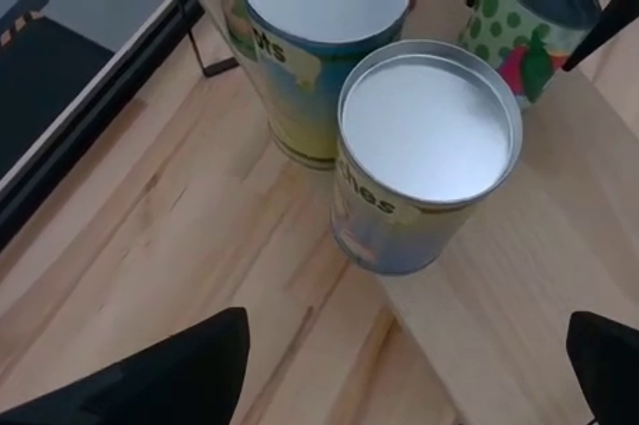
Hey, is the tall can at pixel x=316, y=35 within 6.8 centimeters of your fingertips right now? (yes/no) no
